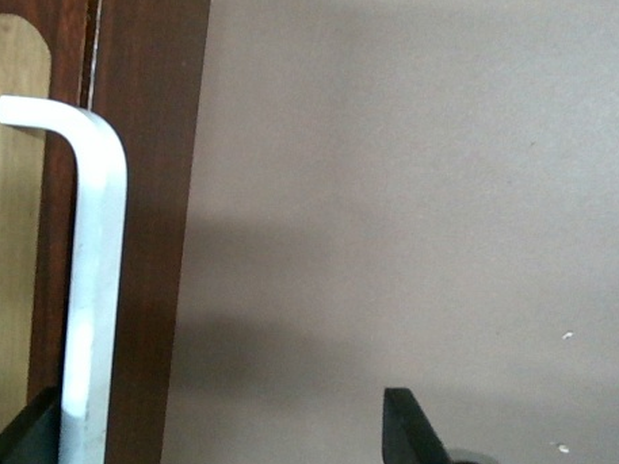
<question>Starting from the current fingertip position, how should the arm move in the gripper frame to reach the handle at <96, 291> (centimetres)? A rough figure will do.</question>
<answer>3 centimetres left; 4 centimetres up; 2 centimetres back</answer>
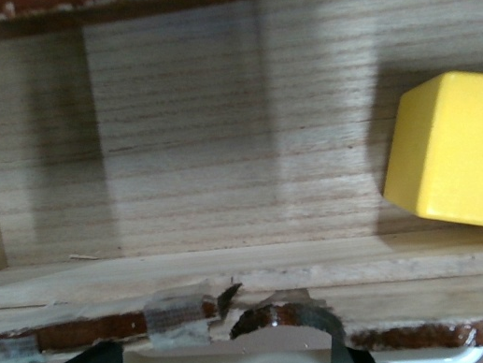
<question>Starting from the current fingertip position, how should the arm move in the gripper frame to reach the block at <473, 151> (centimetres)? A rough figure will do.</question>
<answer>9 centimetres right; 8 centimetres up; 3 centimetres back</answer>
